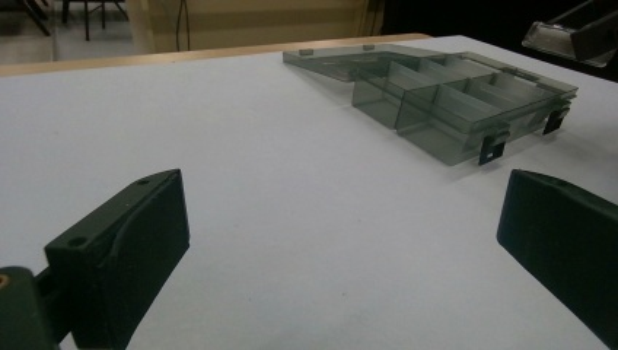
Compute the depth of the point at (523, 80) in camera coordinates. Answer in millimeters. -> About 354 mm from the camera.
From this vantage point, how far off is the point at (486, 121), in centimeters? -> I'd estimate 23.5 cm.
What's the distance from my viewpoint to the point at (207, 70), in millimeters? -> It's about 369 mm away.
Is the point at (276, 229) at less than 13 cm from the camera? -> no
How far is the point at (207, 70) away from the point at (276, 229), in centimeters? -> I get 26.2 cm.
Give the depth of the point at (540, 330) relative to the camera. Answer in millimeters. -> Close to 148 mm.
